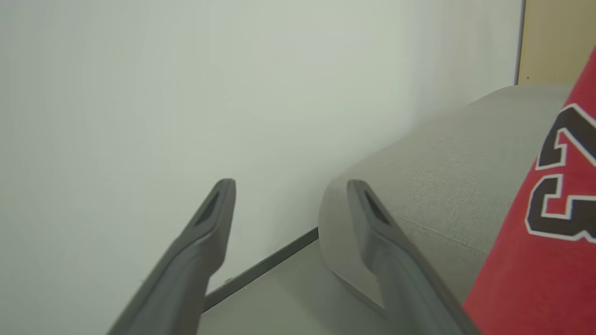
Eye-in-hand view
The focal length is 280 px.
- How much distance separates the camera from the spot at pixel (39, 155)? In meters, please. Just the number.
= 0.545
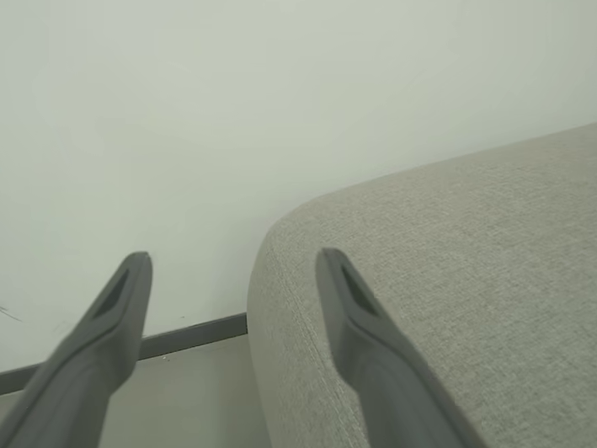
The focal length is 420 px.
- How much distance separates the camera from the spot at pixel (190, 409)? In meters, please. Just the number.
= 0.635
